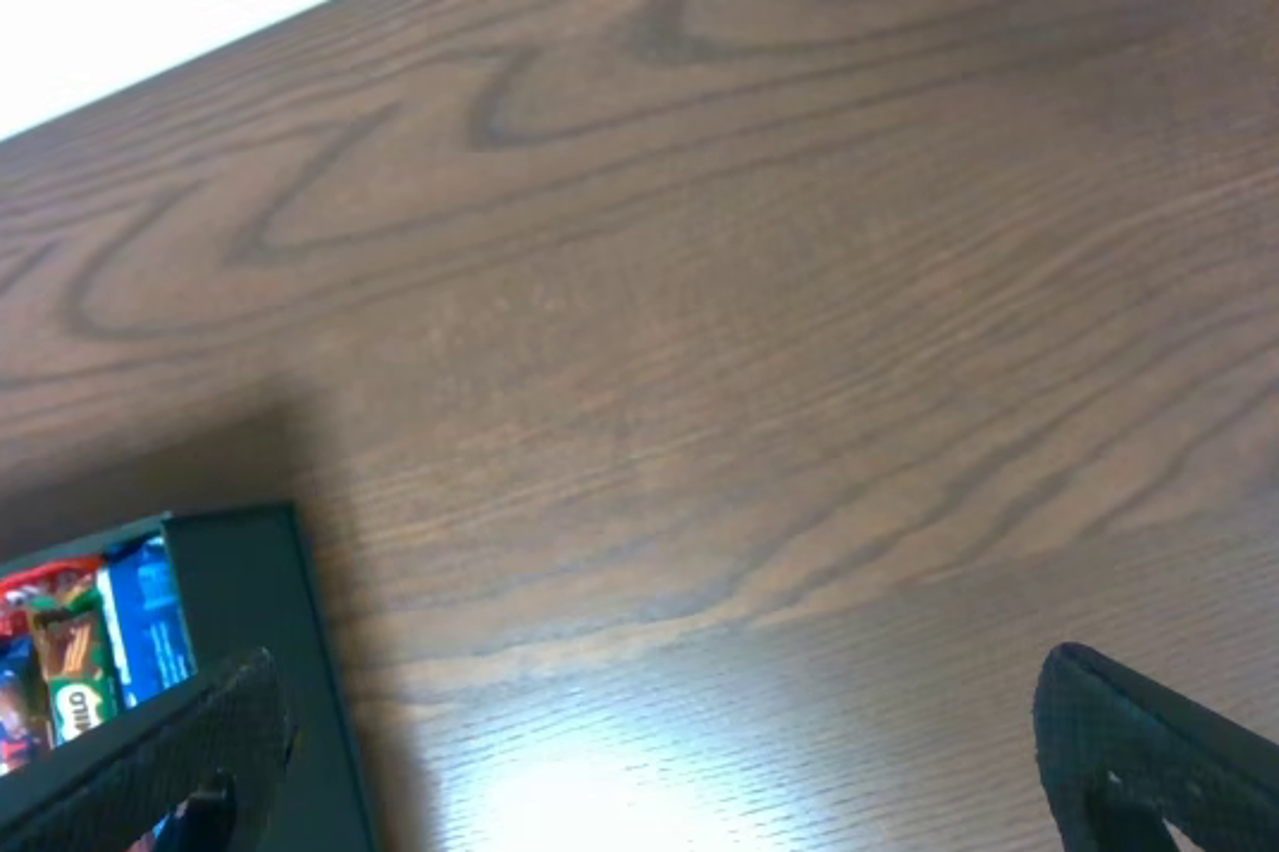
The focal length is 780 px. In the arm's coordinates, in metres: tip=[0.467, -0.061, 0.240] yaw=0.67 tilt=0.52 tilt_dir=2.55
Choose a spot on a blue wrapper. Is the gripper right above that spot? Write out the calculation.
Blue wrapper: at (139, 593)
Going straight down, the gripper lands at: (748, 544)
Offset right in the image: about -0.242 m
Offset up in the image: about -0.021 m
Image right, in the arm's axes = (cos(yaw), sin(yaw)) = (cos(0.67), sin(0.67)) = (0.784, 0.621)
Image up, in the arm's axes = (-sin(yaw), cos(yaw)) = (-0.621, 0.784)
Move = offset right * image right + offset up * image up = -0.242 * (0.784, 0.621) + (-0.021) * (-0.621, 0.784) = (-0.177, -0.167) m
Target = tip + move = (0.467, -0.061) + (-0.177, -0.167) = (0.290, -0.228) m
Distance to move = sqrt((-0.177)^2 + (-0.167)^2) = 0.243 m
Lined up (within 0.02 m)? 0.243 >= 0.02, so no
